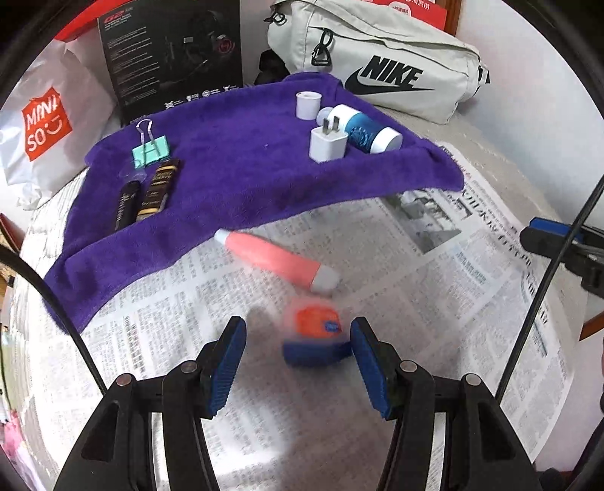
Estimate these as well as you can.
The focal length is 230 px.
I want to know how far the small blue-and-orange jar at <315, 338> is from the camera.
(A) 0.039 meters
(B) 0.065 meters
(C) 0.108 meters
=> C
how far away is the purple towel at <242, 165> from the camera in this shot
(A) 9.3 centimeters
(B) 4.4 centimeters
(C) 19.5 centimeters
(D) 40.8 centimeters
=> C
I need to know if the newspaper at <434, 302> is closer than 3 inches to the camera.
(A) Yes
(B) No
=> B
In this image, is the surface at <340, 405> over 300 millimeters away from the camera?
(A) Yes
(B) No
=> B
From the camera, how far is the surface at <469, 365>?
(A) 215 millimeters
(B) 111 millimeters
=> B
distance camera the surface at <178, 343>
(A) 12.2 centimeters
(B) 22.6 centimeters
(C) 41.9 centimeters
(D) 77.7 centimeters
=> A
